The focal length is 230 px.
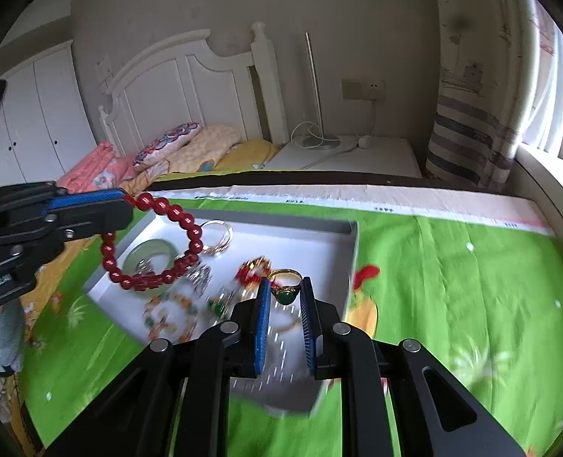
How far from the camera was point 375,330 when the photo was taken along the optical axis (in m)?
0.153

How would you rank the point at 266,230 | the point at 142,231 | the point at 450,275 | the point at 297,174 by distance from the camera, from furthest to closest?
the point at 297,174 > the point at 142,231 > the point at 266,230 > the point at 450,275

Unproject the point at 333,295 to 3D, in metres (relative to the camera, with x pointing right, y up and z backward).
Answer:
(0.043, -0.056, -0.179)

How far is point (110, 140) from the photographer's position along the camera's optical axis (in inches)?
56.22

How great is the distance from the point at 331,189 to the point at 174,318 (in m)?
0.257

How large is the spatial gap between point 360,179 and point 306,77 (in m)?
0.727

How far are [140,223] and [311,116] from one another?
84.8 cm

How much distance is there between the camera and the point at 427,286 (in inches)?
6.68

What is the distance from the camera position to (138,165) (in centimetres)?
86.3

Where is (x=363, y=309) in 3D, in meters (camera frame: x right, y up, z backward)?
(0.067, -0.066, -0.170)

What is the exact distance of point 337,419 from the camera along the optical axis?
107 millimetres

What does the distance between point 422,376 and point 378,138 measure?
94.6 cm

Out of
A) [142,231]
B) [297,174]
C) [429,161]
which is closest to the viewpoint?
[142,231]

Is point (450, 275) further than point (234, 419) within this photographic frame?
Yes

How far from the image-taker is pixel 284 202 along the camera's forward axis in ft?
1.014

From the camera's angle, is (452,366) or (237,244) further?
(237,244)

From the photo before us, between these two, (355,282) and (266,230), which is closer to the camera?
(355,282)

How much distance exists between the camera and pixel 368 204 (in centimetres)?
27.4

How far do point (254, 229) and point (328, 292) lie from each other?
0.114 metres

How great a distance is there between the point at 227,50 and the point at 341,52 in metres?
0.512

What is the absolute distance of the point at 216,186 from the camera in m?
0.390

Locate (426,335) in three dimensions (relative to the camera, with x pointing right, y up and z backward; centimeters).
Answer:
(11.3, -8.4, -13.7)

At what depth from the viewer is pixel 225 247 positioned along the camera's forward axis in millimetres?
246
